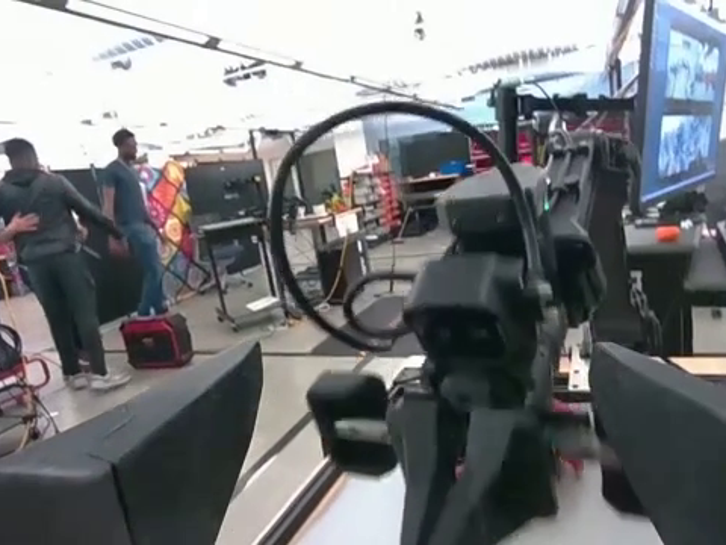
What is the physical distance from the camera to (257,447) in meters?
2.605

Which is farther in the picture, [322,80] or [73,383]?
[322,80]

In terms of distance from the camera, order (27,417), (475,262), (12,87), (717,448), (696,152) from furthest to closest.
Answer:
1. (12,87)
2. (27,417)
3. (696,152)
4. (475,262)
5. (717,448)

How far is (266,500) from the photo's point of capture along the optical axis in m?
2.161

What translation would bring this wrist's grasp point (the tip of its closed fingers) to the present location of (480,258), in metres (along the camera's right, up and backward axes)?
(0.041, 0.027, -0.123)

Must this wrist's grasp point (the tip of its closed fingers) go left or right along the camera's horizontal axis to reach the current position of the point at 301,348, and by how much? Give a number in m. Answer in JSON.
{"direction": "left", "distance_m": 0.495}

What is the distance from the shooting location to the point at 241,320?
466.5cm

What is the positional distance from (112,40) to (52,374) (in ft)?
10.838

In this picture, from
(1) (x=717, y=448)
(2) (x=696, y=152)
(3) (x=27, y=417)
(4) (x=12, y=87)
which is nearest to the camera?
(1) (x=717, y=448)

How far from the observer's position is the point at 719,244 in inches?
47.84

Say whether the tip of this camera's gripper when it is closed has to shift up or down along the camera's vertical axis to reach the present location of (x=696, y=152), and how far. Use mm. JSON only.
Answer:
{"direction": "up", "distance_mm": 310}

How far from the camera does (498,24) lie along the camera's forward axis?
5.275 metres

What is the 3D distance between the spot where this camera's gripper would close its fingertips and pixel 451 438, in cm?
13.6

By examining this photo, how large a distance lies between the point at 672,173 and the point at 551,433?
1.053m

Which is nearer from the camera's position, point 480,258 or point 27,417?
point 480,258

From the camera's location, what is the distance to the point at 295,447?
2.547 meters

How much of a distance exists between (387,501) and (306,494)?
105 mm

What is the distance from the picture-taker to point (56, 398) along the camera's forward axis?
371.0cm

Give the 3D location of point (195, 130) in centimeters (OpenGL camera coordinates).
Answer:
(-189.4, 160.8, -566.2)

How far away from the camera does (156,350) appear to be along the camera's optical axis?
13.351 ft

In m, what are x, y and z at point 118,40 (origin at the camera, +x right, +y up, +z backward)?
(-2.459, 2.343, -5.037)

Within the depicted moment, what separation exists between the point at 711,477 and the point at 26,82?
6202mm

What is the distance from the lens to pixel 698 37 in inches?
39.77

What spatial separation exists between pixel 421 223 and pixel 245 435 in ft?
19.196

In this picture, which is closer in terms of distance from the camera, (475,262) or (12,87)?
(475,262)

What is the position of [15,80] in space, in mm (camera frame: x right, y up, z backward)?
(-3362, 1856, -4876)

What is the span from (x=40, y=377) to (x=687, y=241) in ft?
14.889
